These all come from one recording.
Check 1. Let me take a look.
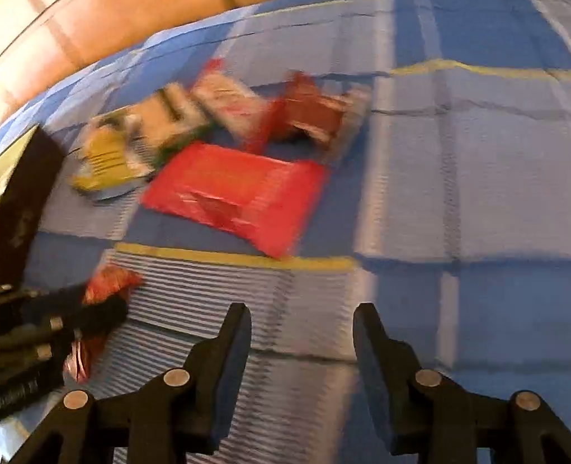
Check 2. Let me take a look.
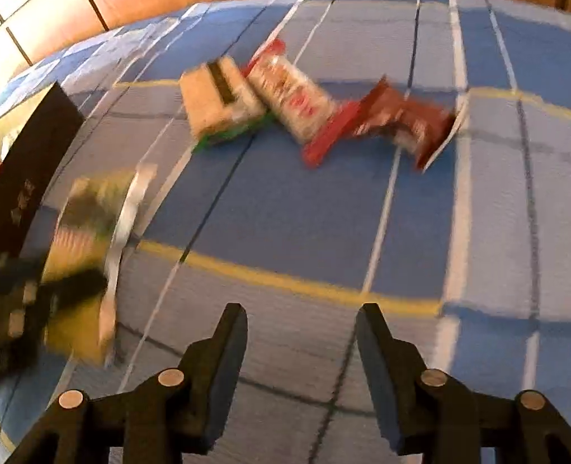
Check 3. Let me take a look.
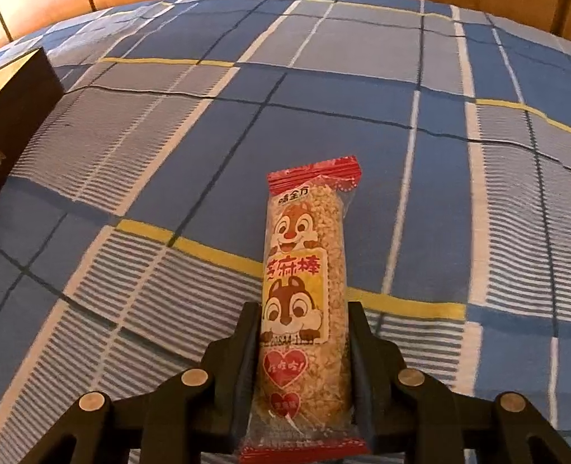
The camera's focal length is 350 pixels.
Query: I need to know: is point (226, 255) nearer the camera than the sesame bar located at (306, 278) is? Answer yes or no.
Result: no
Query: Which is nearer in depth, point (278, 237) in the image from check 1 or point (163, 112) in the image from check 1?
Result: point (278, 237) in the image from check 1
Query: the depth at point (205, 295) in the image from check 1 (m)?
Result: 0.176
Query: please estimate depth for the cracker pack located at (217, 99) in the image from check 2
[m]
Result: 0.225
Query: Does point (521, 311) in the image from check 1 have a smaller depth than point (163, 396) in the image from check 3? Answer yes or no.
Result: no
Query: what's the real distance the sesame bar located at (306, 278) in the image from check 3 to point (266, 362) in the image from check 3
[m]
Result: 0.029
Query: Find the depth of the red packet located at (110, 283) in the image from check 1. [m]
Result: 0.187
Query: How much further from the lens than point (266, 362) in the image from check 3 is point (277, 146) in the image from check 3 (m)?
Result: 0.089
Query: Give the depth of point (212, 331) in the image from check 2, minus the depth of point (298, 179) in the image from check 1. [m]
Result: -0.037
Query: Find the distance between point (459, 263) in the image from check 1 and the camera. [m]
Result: 0.140
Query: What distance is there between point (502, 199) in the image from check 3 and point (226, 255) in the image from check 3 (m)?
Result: 0.137
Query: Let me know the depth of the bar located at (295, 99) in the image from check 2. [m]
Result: 0.194
